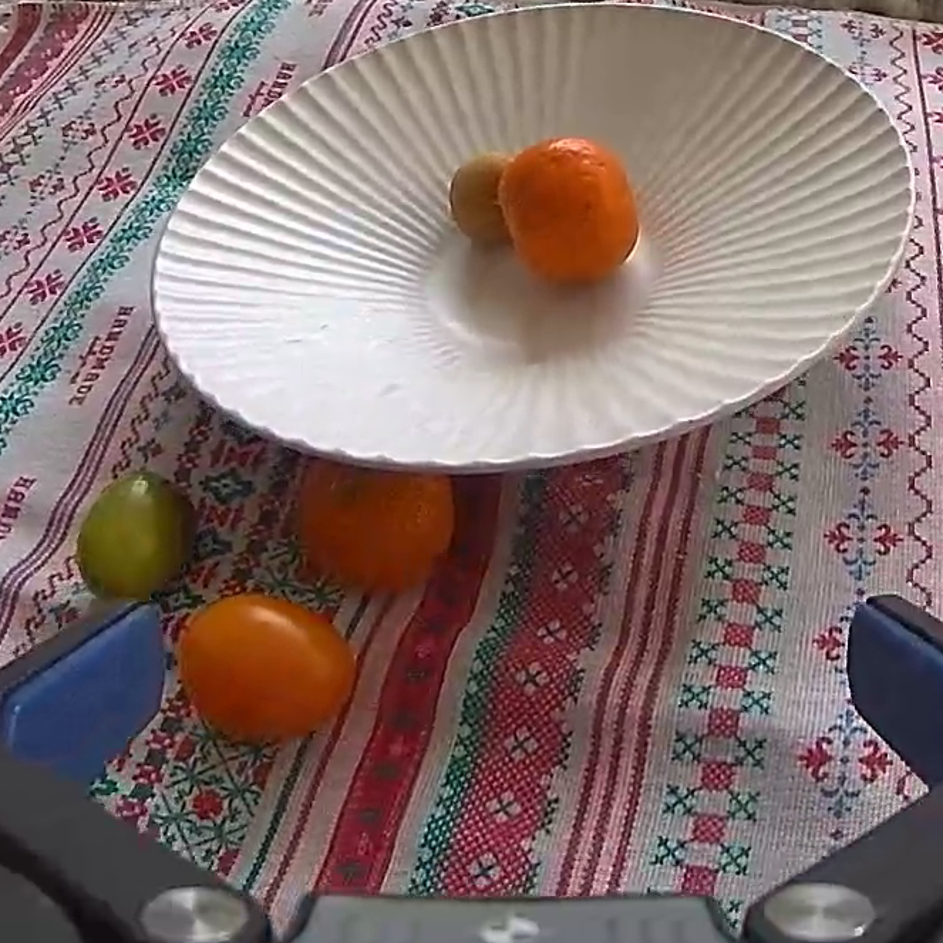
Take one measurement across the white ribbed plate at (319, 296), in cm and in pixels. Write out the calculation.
Actual span ≈ 20.7 cm
Edges: (155, 312), (907, 161)
Apparent span = √((907 − 155)² + (312 − 161)²) = 767 px
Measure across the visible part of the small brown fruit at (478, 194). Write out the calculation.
Actual span ≈ 2.6 cm
Edges: (478, 155), (478, 242)
Apparent span = 242 − 155 = 87 px
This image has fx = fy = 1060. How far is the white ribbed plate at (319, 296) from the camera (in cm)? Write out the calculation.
Distance = focal length × actual span ÷ apparent span = 1060 × 20.7 ÷ 767 = 28.6 cm
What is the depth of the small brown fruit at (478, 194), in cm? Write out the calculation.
Distance = focal length × actual span ÷ apparent span = 1060 × 2.6 ÷ 87 = 31.7 cm
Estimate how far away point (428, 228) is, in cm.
33.3
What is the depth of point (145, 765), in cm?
21.9
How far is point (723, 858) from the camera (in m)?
0.186
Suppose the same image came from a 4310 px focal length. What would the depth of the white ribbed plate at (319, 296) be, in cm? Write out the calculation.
Distance = focal length × actual span ÷ apparent span = 4310 × 20.7 ÷ 767 = 116.3 cm
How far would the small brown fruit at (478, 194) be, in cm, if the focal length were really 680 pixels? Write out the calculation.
Distance = focal length × actual span ÷ apparent span = 680 × 2.6 ÷ 87 = 20.3 cm
